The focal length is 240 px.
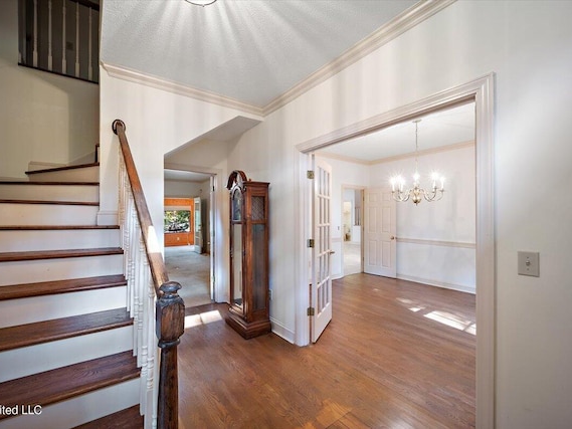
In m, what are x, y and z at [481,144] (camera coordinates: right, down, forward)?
(1.05, -0.38, 1.37)

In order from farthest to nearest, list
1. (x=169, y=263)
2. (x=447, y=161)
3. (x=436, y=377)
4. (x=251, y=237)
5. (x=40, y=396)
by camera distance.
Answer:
(x=169, y=263)
(x=447, y=161)
(x=251, y=237)
(x=436, y=377)
(x=40, y=396)

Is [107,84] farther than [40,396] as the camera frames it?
Yes

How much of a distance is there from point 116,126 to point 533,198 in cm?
301

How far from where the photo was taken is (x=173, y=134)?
2540mm

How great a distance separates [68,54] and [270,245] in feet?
11.9

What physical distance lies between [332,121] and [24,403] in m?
2.60

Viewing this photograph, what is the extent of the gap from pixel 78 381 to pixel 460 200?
5.80 meters

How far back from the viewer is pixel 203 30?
1.78 meters

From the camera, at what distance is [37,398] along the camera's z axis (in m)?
1.03

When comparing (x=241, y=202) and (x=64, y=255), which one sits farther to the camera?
(x=241, y=202)

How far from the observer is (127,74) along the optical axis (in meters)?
2.25

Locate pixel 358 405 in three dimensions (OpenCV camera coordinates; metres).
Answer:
(0.52, 1.41, 1.81)

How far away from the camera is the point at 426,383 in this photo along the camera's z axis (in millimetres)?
2086

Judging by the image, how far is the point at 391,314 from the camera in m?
3.51

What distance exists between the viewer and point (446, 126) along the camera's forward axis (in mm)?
3778

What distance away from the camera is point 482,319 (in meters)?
1.38

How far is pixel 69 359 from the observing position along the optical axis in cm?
126

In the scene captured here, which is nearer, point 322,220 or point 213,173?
point 322,220

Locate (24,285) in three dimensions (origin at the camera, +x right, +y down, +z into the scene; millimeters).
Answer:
(-1642, 447, 1441)

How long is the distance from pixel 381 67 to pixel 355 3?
1.53ft

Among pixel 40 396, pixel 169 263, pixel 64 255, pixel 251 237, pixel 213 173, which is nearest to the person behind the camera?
pixel 40 396

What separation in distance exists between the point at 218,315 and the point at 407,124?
3855mm
